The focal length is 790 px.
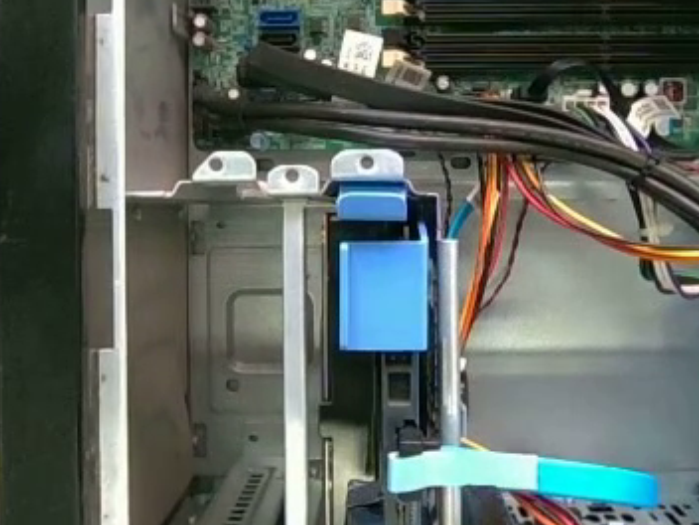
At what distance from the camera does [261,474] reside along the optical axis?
0.326 meters

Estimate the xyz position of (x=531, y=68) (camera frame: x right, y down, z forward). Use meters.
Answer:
(0.074, -0.079, 0.313)

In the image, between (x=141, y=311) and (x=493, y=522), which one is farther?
(x=141, y=311)

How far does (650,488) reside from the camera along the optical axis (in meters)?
0.193

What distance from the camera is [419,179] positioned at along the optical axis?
0.329 metres

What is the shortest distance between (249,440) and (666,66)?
9.27 inches

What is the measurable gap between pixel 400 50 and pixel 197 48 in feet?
0.276

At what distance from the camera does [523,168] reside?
0.268 m

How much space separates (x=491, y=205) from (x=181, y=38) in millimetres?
145

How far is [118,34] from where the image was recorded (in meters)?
0.177

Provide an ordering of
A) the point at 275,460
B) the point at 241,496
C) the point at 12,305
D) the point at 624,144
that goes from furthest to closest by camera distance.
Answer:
1. the point at 275,460
2. the point at 241,496
3. the point at 624,144
4. the point at 12,305

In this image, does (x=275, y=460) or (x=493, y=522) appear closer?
(x=493, y=522)

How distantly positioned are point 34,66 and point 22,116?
0.037ft

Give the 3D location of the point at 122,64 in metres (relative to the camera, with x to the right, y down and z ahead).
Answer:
(-0.052, -0.045, 0.178)

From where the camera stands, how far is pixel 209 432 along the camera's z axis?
1.140ft

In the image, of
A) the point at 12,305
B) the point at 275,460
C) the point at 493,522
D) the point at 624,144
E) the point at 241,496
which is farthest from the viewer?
the point at 275,460

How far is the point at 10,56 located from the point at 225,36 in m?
0.161

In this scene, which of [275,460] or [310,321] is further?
[275,460]

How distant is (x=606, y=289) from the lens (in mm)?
342

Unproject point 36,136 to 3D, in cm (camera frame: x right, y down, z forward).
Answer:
(-6.8, -2.8, 17.2)

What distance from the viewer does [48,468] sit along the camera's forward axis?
0.177 m

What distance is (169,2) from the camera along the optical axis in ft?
0.985

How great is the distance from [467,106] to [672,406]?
0.176 meters
